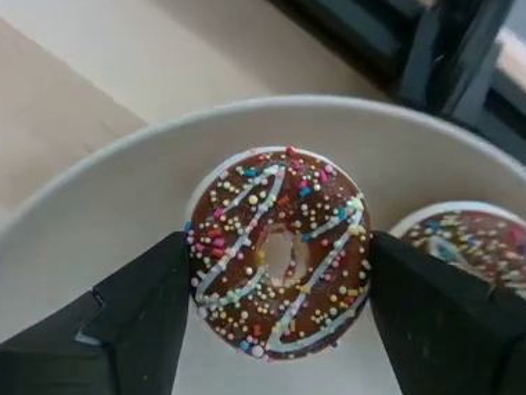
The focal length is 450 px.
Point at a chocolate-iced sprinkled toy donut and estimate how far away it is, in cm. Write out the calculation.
Location: (278, 225)
Edges: (270, 147), (290, 358)
Apparent size = √((290 − 270)² + (358 − 147)²) = 212 px
Actual size ≈ 4.5 cm
Depth = focal length × actual size / apparent size = 450 × 4.5 / 212 = 9.6 cm
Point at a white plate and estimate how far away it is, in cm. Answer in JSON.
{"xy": [417, 162], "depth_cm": 11.8}
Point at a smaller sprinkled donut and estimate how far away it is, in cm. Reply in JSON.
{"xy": [475, 236], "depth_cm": 11.6}
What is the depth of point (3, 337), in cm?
11.1
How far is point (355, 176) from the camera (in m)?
0.122
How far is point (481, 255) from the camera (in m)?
0.116
